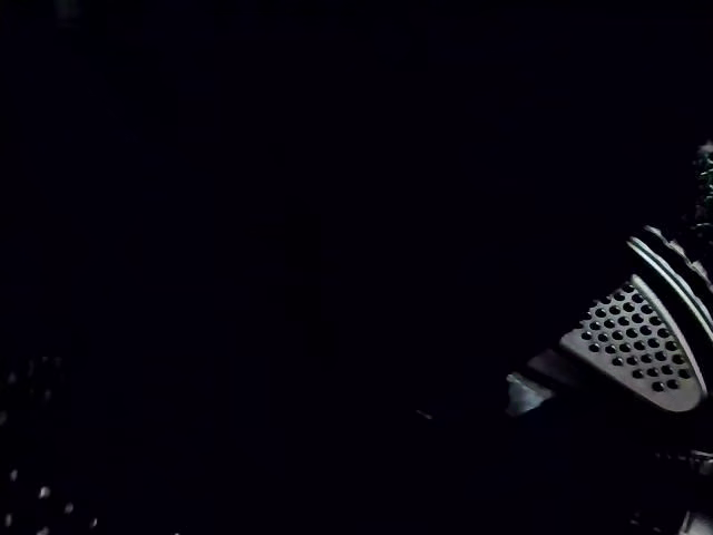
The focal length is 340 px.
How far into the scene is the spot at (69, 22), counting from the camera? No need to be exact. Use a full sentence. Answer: The scene depth at the spot at (69, 22) is 6 centimeters.
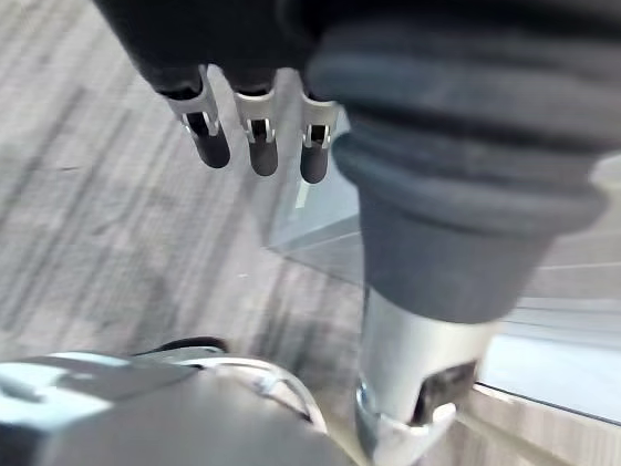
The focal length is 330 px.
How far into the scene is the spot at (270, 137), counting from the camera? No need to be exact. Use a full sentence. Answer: The scene depth at the spot at (270, 137) is 19 centimeters.
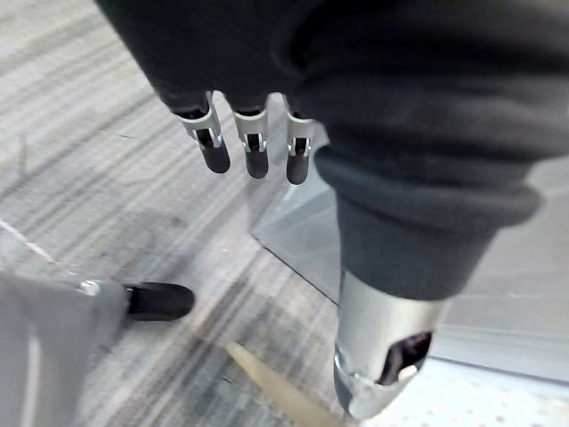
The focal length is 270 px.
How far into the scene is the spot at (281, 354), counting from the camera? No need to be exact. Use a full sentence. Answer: The scene depth at the spot at (281, 354) is 58 centimeters.
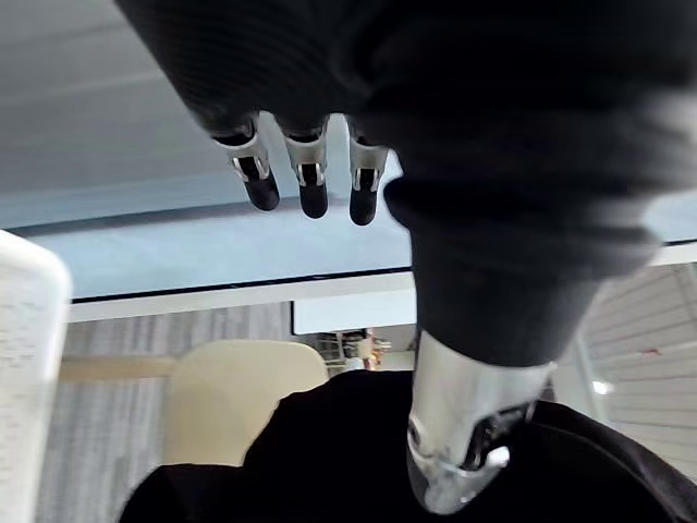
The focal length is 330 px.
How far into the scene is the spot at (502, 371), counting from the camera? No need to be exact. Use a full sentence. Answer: The scene depth at the spot at (502, 371) is 7 centimeters.
